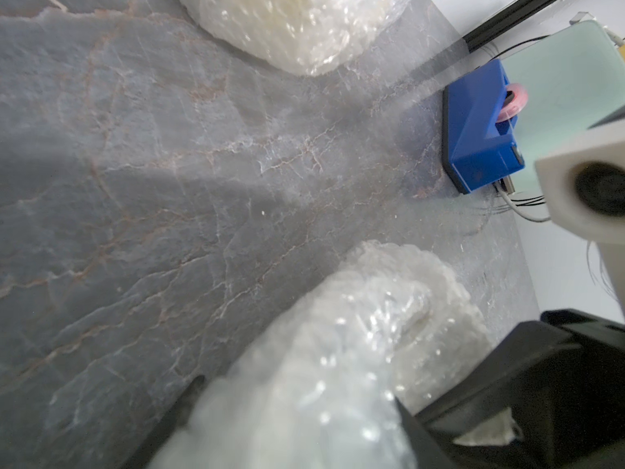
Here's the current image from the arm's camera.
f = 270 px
Question: Forward gap along the gripper's pointing direction between gripper tips and the bubble wrap at [304, 24]? Answer in mm.
Answer: 53 millimetres

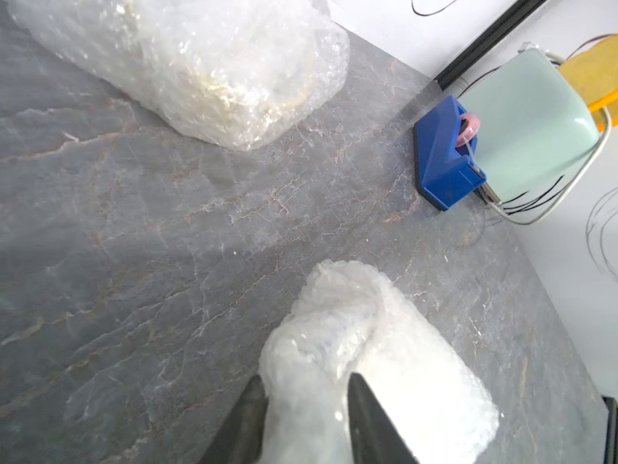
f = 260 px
Question: Forward gap along the gripper's pointing direction between gripper tips and the bubble wrap at [234, 66]? Answer in mm.
Answer: 85 millimetres

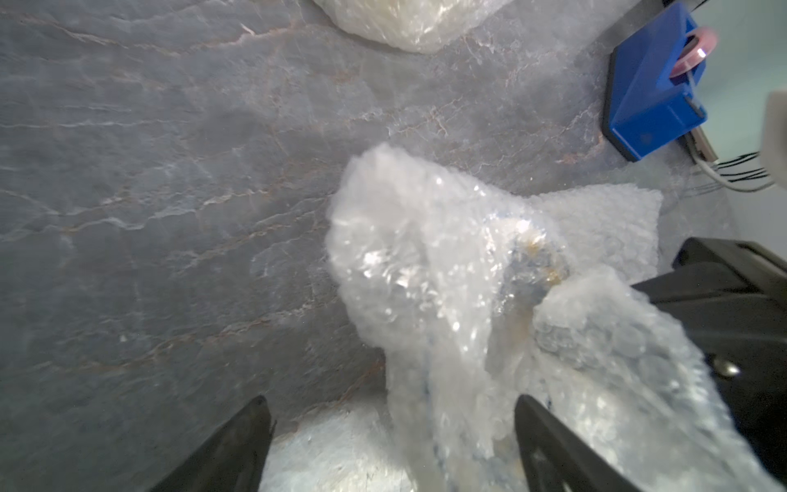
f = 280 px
Question: Forward gap along the gripper's pointing direction between gripper tips and the bubble wrap at [416, 26]? Answer in mm.
Answer: 111 millimetres

